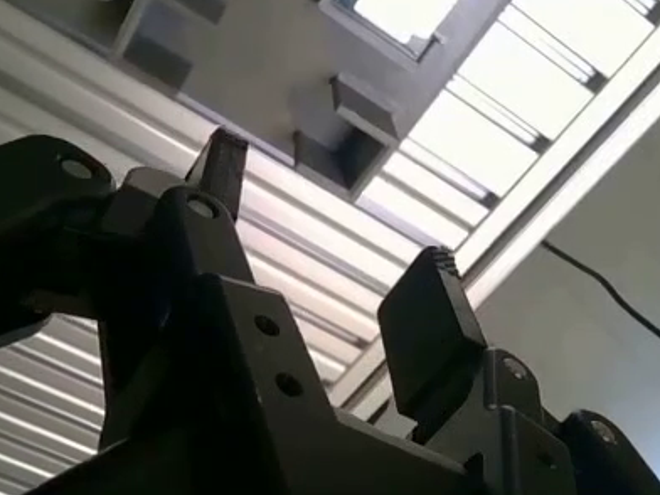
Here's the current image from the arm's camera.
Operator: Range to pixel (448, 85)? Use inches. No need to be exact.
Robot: around 13 inches
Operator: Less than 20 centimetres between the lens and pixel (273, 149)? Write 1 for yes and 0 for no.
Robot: 0
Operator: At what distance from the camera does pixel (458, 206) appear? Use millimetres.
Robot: around 368 millimetres
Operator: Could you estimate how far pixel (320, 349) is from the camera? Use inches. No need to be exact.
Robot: around 16 inches
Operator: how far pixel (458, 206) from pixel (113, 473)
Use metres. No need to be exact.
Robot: around 0.32 metres
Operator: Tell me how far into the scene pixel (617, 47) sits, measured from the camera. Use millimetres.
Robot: around 326 millimetres
